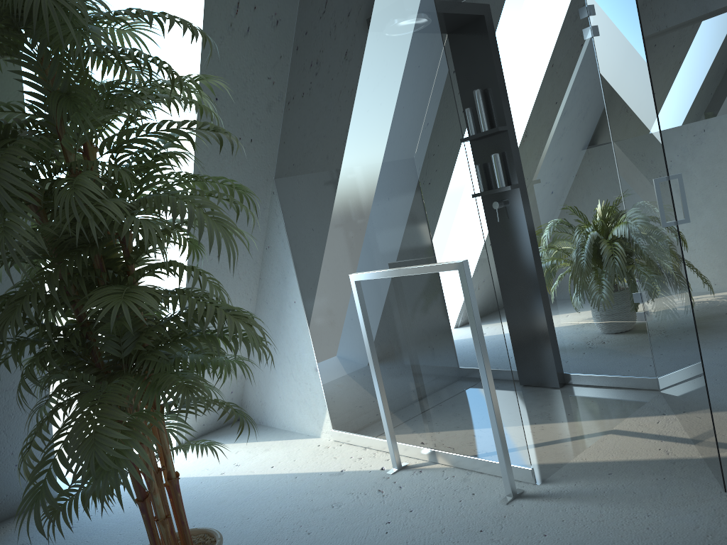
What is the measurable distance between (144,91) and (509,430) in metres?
1.68

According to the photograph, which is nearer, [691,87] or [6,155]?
[6,155]

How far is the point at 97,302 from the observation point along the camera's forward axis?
4.44 ft

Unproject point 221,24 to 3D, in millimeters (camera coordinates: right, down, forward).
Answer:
(-567, -988, 2507)

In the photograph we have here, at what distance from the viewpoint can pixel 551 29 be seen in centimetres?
292

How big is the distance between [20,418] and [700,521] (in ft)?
9.07

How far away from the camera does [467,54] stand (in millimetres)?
3229

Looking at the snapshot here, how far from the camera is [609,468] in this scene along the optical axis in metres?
2.28

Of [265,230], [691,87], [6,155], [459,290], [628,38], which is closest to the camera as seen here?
[6,155]

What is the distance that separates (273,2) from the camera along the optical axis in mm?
2605

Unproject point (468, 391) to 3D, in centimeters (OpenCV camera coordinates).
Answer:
(41, 46, 244)

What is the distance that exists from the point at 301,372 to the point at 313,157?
1.16m

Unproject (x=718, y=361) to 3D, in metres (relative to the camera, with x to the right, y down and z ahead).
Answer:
(1.76, 0.44, 3.12)

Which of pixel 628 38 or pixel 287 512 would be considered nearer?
pixel 628 38

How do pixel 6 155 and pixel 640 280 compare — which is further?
pixel 640 280

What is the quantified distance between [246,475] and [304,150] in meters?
1.57

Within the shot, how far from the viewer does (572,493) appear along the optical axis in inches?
85.1

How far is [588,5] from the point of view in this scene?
2735mm

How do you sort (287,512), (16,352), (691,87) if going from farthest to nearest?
(691,87), (287,512), (16,352)

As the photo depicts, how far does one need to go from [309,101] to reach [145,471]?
6.11 ft

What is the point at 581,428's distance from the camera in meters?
2.69

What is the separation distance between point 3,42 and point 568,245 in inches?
98.2

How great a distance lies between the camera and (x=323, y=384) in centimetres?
319
